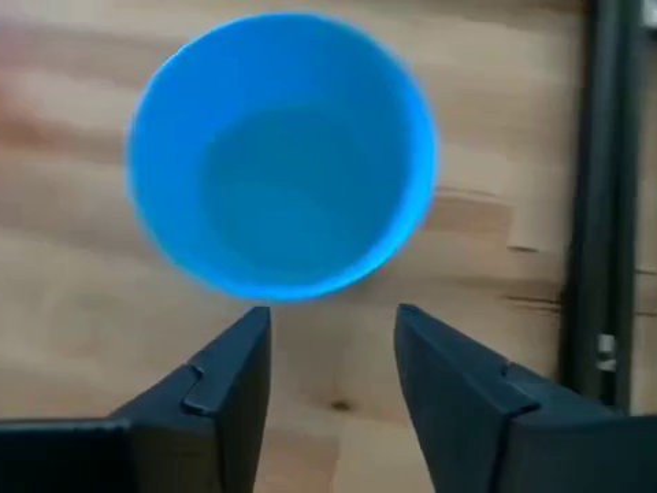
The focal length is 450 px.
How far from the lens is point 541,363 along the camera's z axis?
0.655 feet

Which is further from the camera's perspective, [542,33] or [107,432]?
[542,33]

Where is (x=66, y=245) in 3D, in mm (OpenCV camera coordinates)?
(-127, 0, 207)

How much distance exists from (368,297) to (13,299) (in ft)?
0.552

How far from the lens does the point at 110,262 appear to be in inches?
8.08

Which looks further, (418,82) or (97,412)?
(418,82)

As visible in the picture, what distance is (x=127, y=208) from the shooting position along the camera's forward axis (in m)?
0.211

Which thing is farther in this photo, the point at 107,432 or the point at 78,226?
the point at 78,226

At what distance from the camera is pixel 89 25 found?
0.769ft

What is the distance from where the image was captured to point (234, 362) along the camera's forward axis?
0.073 metres

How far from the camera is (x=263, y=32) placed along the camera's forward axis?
0.173 metres

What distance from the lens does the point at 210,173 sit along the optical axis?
195mm

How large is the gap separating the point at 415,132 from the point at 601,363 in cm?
12.4

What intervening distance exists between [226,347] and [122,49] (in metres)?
0.216

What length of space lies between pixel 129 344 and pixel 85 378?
2.5 centimetres

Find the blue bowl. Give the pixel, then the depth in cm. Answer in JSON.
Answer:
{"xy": [282, 152], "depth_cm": 20.1}

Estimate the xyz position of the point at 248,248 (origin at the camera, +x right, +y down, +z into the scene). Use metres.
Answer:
(-0.035, 0.001, 0.192)

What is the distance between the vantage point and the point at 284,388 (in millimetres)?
195
